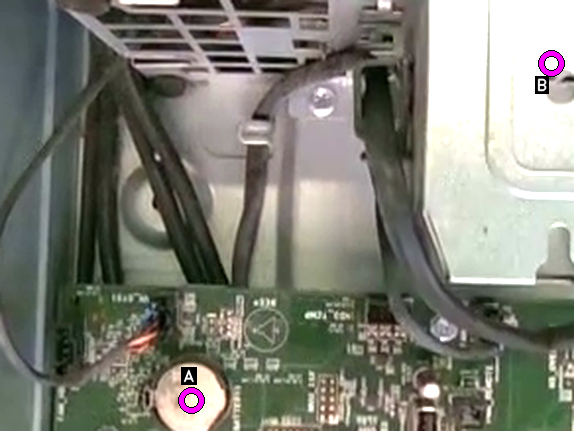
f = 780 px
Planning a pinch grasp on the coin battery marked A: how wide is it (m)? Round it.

About 0.02 meters

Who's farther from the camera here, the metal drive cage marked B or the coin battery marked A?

The coin battery

